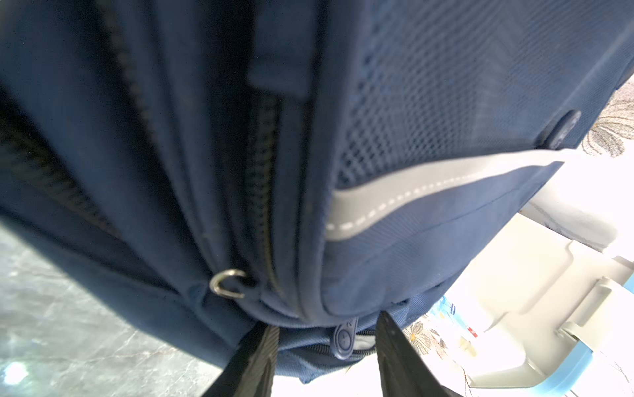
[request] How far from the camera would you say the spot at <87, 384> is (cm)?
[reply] The range from the camera to the spot at <87, 384> is 9.4 cm.
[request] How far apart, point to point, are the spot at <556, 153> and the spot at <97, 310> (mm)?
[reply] The straight-line distance between the spot at <556, 153> and the spot at <97, 310> is 224 mm.
